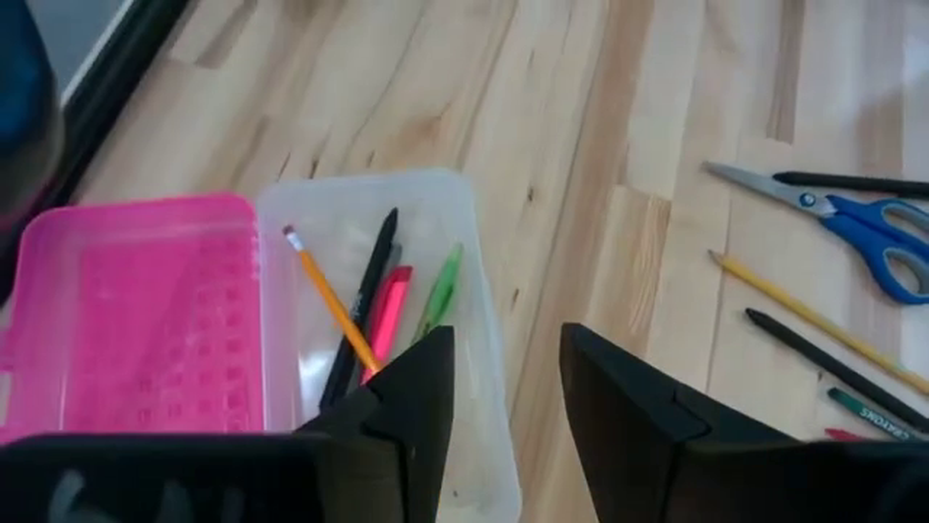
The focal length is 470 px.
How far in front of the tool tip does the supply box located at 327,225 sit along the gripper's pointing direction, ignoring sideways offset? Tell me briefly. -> 20.8 cm from the fingertips.
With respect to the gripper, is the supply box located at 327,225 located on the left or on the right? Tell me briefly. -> From what I can see, left.
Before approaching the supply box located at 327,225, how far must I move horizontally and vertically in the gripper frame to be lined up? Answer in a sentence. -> Shift 10.5 cm to the left and 2.7 cm down.
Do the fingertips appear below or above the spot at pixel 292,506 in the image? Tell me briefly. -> In the image, the fingertips are above the spot at pixel 292,506.
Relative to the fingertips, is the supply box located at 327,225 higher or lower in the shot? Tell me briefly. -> The supply box located at 327,225 is higher in the shot.
